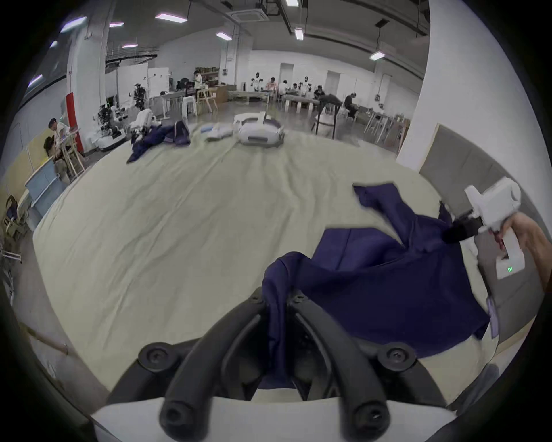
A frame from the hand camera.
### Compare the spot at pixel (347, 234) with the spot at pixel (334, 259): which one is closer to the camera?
the spot at pixel (334, 259)

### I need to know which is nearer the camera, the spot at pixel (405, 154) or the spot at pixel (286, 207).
The nearer one is the spot at pixel (286, 207).

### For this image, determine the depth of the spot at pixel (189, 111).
It's 316.6cm away.

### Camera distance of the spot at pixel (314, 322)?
It's about 6.9cm away.

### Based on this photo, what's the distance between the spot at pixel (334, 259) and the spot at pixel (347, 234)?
Close to 6.8cm.

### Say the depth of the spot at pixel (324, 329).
Approximately 6.4cm.

